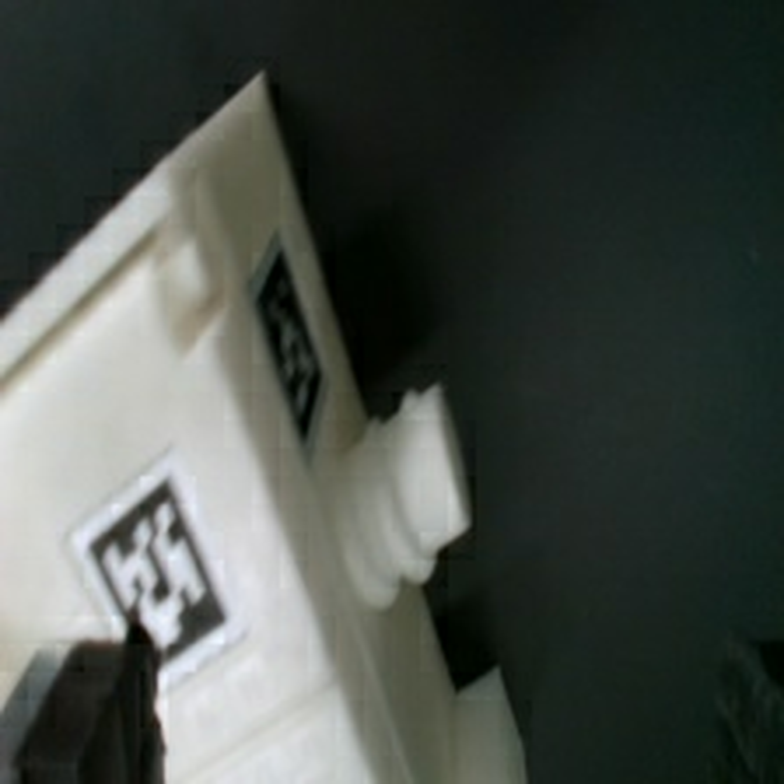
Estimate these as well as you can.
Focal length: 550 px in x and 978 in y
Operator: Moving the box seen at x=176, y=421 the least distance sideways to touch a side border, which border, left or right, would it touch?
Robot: Left
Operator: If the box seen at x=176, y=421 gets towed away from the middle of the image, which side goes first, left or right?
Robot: Left
